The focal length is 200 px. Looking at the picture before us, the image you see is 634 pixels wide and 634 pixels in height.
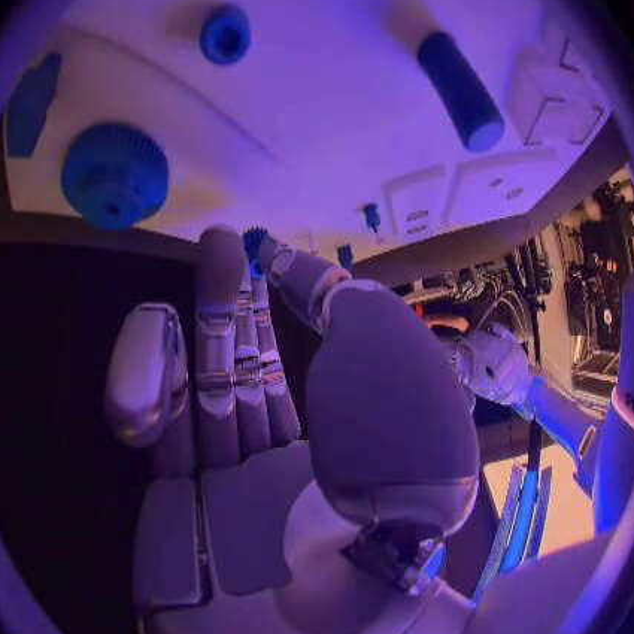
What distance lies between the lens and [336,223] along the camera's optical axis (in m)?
0.195

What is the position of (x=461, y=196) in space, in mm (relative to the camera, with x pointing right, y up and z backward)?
(145, 97, -159)

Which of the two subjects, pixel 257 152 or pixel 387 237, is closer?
pixel 257 152

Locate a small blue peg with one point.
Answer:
(255, 242)

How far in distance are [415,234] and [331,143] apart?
18.1cm

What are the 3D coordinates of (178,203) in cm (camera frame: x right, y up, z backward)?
(-9.2, 6.3, -10.7)

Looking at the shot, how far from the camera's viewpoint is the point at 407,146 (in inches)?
4.10

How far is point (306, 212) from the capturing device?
0.166 m

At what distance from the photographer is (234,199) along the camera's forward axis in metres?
0.125

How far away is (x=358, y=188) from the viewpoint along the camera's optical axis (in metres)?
0.147

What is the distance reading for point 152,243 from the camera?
143 millimetres

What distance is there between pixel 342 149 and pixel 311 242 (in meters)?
0.126

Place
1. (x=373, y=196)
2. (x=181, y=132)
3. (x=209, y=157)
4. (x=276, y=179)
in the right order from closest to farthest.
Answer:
(x=181, y=132)
(x=209, y=157)
(x=276, y=179)
(x=373, y=196)

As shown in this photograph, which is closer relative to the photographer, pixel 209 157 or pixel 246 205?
pixel 209 157

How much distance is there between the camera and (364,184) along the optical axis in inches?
5.58

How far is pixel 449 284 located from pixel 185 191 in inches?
67.08

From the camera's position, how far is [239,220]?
151 millimetres
